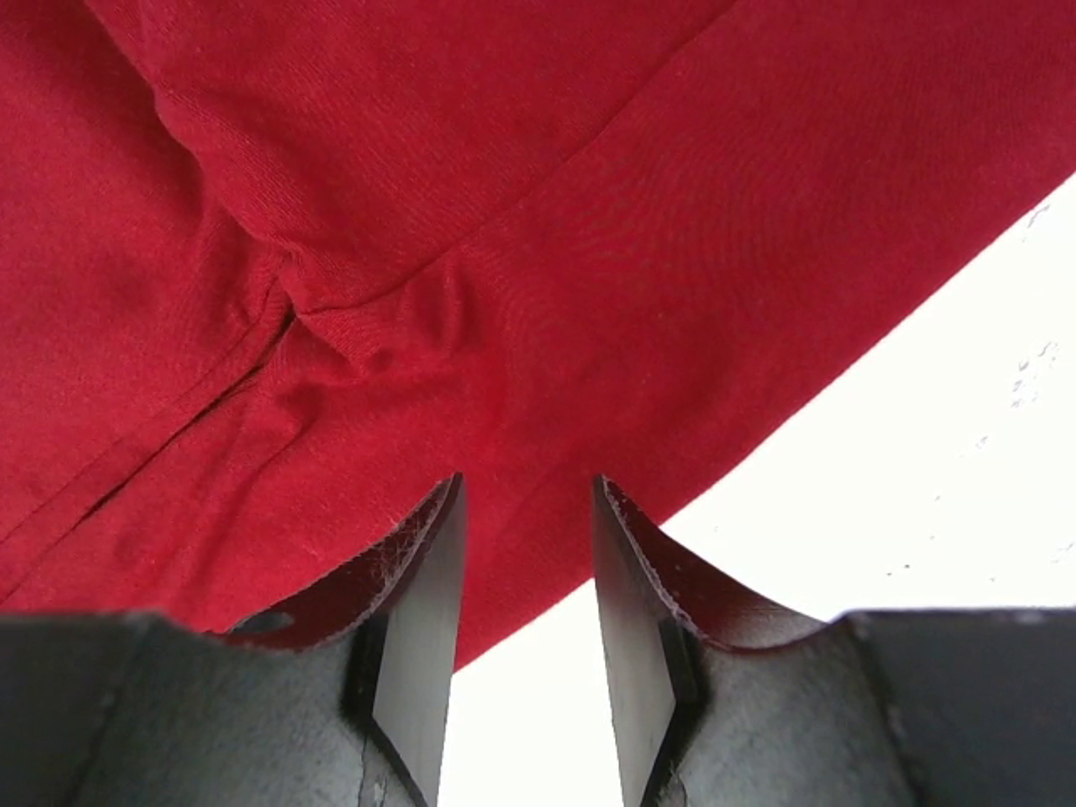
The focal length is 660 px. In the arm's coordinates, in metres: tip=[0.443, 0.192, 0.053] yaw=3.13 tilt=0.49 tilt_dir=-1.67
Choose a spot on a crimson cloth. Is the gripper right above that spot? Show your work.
Crimson cloth: at (338, 253)
Spot straight below the gripper: (523, 450)
Gap right in the picture ≈ -0.039 m
Gap up in the picture ≈ 0.054 m
Picture right, in the arm's axes = (cos(yaw), sin(yaw)) = (cos(3.13), sin(3.13)) = (-1.000, 0.012)
Picture up, in the arm's axes = (-sin(yaw), cos(yaw)) = (-0.012, -1.000)
Move = gap right × picture right + gap up × picture up = -0.039 × (-1.000, 0.012) + 0.054 × (-0.012, -1.000) = (0.038, -0.054) m
Goal = tip + move = (0.443, 0.192) + (0.038, -0.054) = (0.481, 0.138) m
Length of the move = √(0.038² + (-0.054)²) = 0.066 m
Lined up (within 0.02 m)? 0.066 ≥ 0.02, so no
